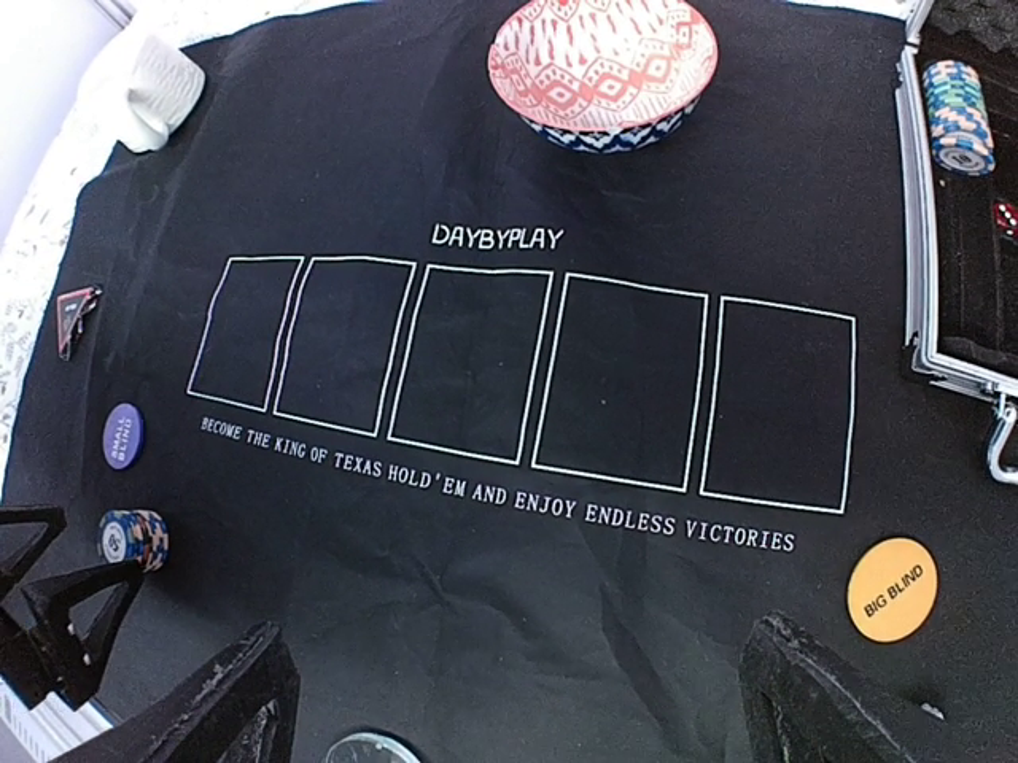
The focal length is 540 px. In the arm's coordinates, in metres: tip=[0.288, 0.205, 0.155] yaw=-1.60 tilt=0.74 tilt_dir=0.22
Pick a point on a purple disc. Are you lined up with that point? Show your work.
Purple disc: pixel (124, 428)
Spot straight below the gripper: (589, 580)
Offset right in the picture ~ -0.314 m
Offset up in the picture ~ 0.083 m
Picture right, in the arm's axes = (cos(yaw), sin(yaw)) = (cos(-1.60), sin(-1.60)) = (-0.029, -1.000)
Picture up, in the arm's axes = (-sin(yaw), cos(yaw)) = (1.000, -0.029)
Move = offset right * picture right + offset up * picture up = -0.314 * (-0.029, -1.000) + 0.083 * (1.000, -0.029) = (0.092, 0.312) m
New position = tip + move = (0.288, 0.205) + (0.092, 0.312) = (0.380, 0.517) m
Length of the move = sqrt(0.092**2 + 0.312**2) = 0.325 m
Lined up (within 0.02 m)? 0.325 >= 0.02, so no
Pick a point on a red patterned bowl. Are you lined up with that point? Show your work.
Red patterned bowl: pixel (606, 75)
Spot straight below the gripper: (589, 580)
Offset right in the picture ~ 0.031 m
Offset up in the picture ~ 0.274 m
Picture right, in the arm's axes = (cos(yaw), sin(yaw)) = (cos(-1.60), sin(-1.60)) = (-0.029, -1.000)
Picture up, in the arm's axes = (-sin(yaw), cos(yaw)) = (1.000, -0.029)
Move = offset right * picture right + offset up * picture up = 0.031 * (-0.029, -1.000) + 0.274 * (1.000, -0.029) = (0.273, -0.039) m
New position = tip + move = (0.288, 0.205) + (0.273, -0.039) = (0.561, 0.166) m
Length of the move = sqrt(0.273**2 + (-0.039)**2) = 0.276 m
Lined up (within 0.02 m)? 0.276 >= 0.02, so no
